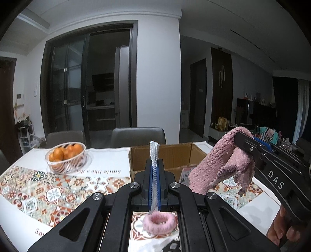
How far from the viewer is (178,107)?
5.120ft

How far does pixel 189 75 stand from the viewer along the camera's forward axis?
3.38 meters

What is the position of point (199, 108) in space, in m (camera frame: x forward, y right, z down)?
(3.114, 1.256, -0.656)

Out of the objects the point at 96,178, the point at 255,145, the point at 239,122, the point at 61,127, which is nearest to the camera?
the point at 255,145

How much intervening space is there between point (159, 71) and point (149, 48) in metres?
0.35

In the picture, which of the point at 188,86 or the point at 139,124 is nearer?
the point at 139,124

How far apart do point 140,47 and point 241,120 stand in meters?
2.83

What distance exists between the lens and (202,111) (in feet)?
9.70

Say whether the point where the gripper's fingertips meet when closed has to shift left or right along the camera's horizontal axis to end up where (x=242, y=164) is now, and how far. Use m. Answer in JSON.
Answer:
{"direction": "right", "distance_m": 0.098}

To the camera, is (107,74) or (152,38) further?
(107,74)

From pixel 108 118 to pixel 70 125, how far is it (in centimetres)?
177.9

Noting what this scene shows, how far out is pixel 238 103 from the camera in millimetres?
2360

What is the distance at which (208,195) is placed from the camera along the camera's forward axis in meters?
0.07

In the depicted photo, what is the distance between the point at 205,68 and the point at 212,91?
2.286 feet

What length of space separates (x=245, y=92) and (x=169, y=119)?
2.59 meters

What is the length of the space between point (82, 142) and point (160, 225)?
2.425ft

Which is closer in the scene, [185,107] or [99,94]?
[99,94]

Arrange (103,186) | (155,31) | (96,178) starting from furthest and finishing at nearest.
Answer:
(155,31) → (96,178) → (103,186)

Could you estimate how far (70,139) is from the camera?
70.1cm

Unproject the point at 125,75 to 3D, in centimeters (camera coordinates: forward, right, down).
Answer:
(145.9, -39.2, -76.1)

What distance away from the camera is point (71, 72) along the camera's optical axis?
1263mm

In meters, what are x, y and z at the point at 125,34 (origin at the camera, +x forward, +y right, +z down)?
(1.439, -0.469, -1.596)

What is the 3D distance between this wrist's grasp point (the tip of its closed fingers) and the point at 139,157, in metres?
0.29

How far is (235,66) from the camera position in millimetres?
2215

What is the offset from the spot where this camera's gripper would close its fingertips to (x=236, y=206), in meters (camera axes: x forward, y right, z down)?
(0.141, 0.275, 0.216)

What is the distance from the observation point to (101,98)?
3.33m

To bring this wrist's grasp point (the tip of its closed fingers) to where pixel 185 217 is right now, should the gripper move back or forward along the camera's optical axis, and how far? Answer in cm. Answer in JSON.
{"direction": "back", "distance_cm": 7.9}
